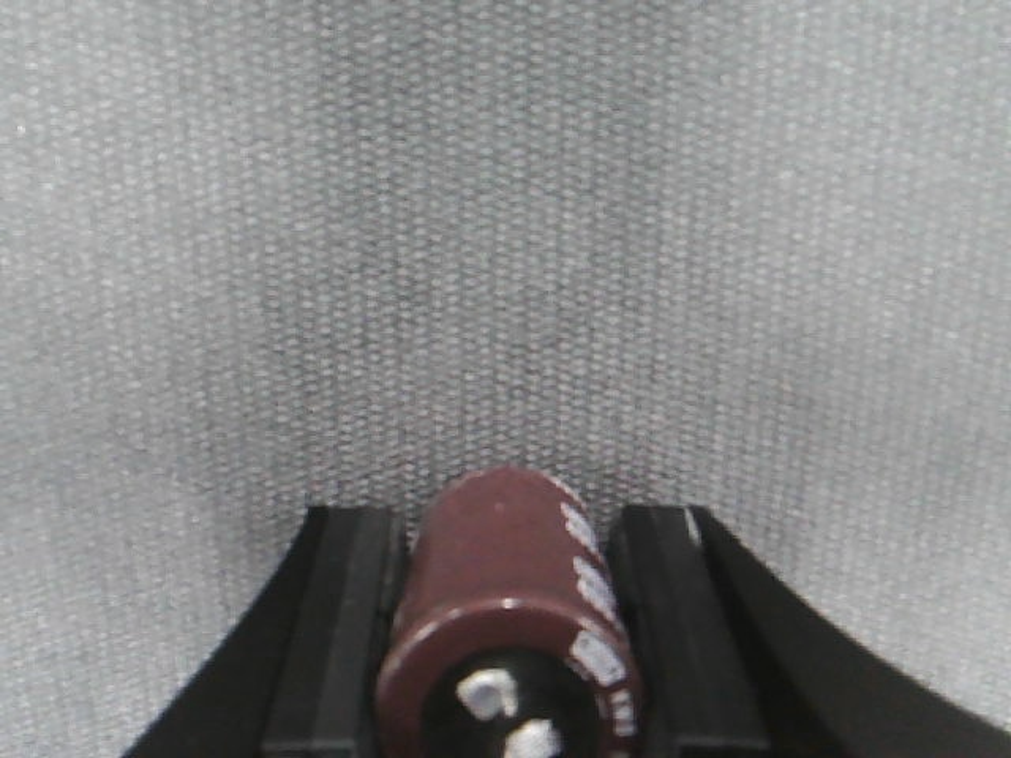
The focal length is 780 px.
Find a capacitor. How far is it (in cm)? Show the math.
Position in the image: (511, 664)
Endpoints: (397, 612), (616, 612)
Size in the image = 616 − 397 = 219 px
Actual size ≈ 2.5 cm
Depth = focal length × actual size / size in the image = 780 × 2.5 / 219 = 8.9 cm
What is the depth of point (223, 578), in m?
0.13
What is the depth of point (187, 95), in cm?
11.3
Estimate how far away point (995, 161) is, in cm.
11.6
